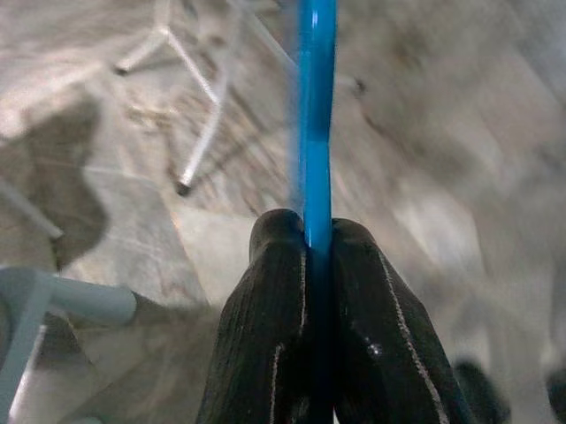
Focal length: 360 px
nearer of the spot at 457,307 and the spot at 19,332: the spot at 19,332
the spot at 375,185 camera range: 89.3 centimetres
the spot at 233,178 z distance from camera: 94.4 centimetres
sensor-to-spot at 210,139 distance: 90.8 centimetres
direct distance the spot at 457,307–the spot at 385,182: 33.0 centimetres
